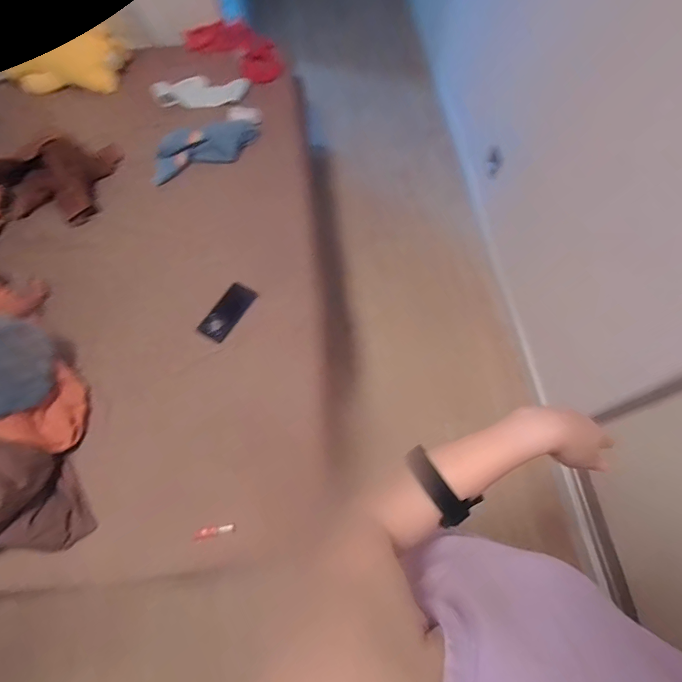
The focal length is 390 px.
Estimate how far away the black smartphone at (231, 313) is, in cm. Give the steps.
Edges: (247, 286), (207, 338)
Actual span across the line of sight ≈ 16.6 cm
Span in the image = √((247 - 207)² + (338 - 286)²) = 66 px
Depth = focal length × actual span / span in the image = 390 × 16.6 / 66 = 98.1 cm
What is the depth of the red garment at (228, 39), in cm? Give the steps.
Edges: (190, 29), (280, 75)
Actual span across the line of sight ≈ 38.7 cm
Span in the image = √((280 - 190)² + (75 - 29)²) = 101 px
Depth = focal length × actual span / span in the image = 390 × 38.7 / 101 = 149.4 cm
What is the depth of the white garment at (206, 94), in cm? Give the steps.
Edges: (150, 89), (249, 89)
Actual span across the line of sight ≈ 33.1 cm
Span in the image = 249 - 150 = 99 px
Depth = focal length × actual span / span in the image = 390 × 33.1 / 99 = 130.4 cm
